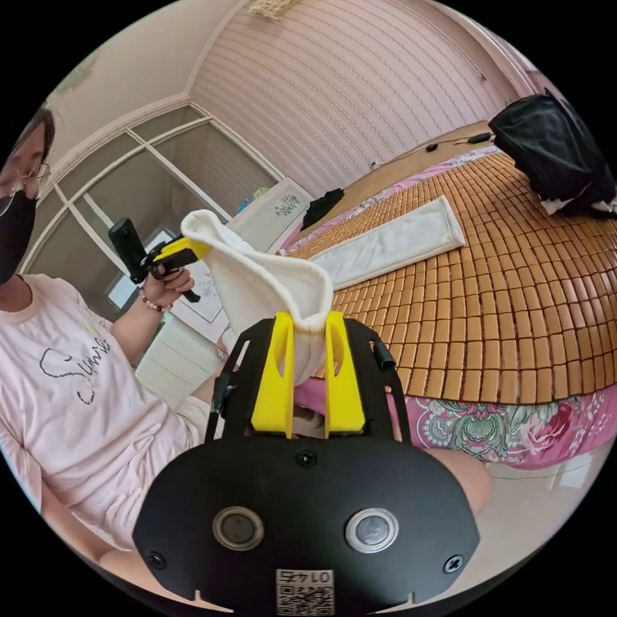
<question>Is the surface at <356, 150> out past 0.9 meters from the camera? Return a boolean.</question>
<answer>true</answer>
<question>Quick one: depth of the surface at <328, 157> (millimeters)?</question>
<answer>Estimated at 1534 millimeters.</answer>
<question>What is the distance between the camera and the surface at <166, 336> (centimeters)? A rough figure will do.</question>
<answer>It's 117 centimeters away.</answer>
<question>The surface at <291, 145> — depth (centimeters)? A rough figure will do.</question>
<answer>Its depth is about 155 centimeters.</answer>
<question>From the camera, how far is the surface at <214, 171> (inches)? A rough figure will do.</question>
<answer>Depth: 80 inches.</answer>
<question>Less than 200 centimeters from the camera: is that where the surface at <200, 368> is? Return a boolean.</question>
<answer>true</answer>
